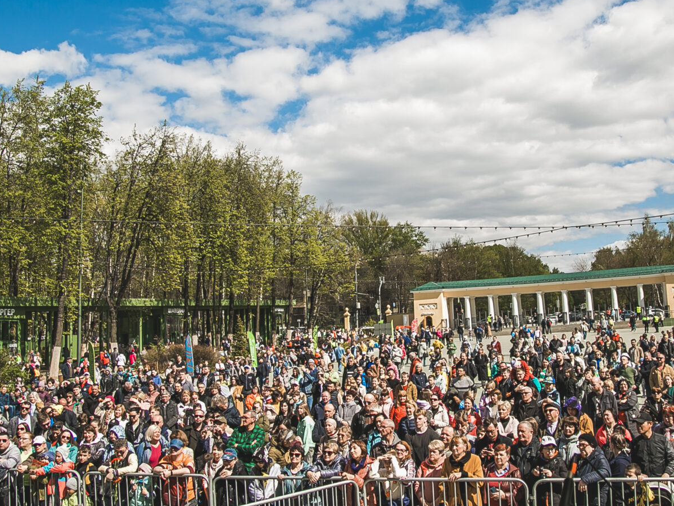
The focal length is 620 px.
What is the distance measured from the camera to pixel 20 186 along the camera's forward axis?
3038 cm

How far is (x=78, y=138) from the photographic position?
29492 millimetres

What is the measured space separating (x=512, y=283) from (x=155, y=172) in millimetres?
29700

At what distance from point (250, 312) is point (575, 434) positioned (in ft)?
128

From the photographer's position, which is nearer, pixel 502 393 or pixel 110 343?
pixel 502 393

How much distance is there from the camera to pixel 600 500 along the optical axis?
18.2 feet

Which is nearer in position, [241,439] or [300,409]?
[241,439]

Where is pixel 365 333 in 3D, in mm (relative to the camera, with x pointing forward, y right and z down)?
(45077, 2172, 5862)

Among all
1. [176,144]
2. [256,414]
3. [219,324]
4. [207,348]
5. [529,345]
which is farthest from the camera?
[219,324]

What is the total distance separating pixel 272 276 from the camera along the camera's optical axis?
4243 centimetres

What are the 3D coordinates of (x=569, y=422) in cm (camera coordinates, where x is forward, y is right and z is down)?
(686, 263, 192)

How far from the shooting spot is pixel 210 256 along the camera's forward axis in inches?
1540

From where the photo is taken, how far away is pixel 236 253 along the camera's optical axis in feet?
130

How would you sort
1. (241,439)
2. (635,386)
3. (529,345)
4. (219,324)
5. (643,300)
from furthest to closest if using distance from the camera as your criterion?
(643,300) → (219,324) → (529,345) → (635,386) → (241,439)

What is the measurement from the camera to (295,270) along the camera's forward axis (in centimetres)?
4435

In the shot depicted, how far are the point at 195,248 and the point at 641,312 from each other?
99.9ft

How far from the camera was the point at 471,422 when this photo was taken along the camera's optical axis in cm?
934

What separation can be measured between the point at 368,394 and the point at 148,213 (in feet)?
90.6

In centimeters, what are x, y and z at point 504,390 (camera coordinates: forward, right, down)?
(1183, 326, 266)

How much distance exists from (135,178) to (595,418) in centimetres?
3019

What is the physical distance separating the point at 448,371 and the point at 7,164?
957 inches

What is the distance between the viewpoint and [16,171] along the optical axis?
31432 mm

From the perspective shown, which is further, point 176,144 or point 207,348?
point 176,144
